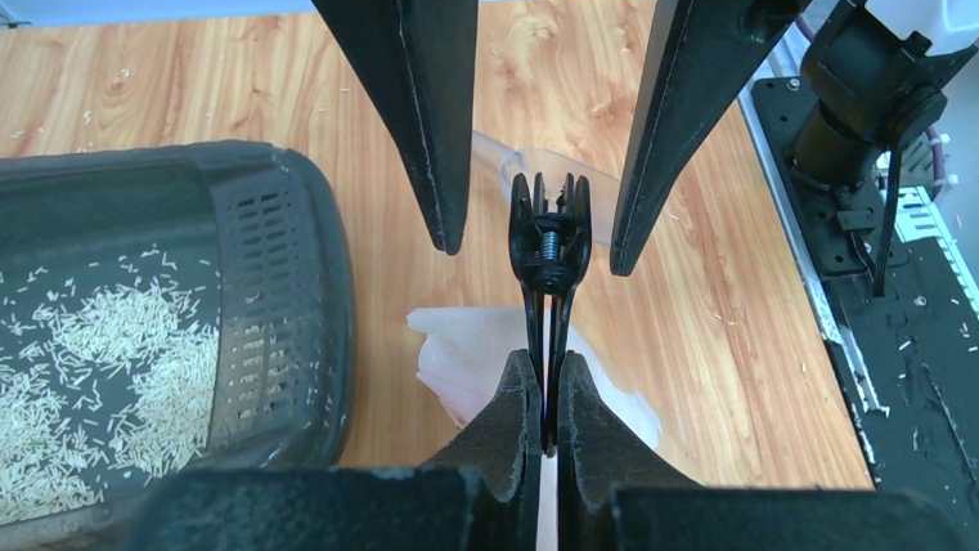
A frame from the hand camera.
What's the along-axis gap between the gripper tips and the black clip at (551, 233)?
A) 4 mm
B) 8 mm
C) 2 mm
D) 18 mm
D
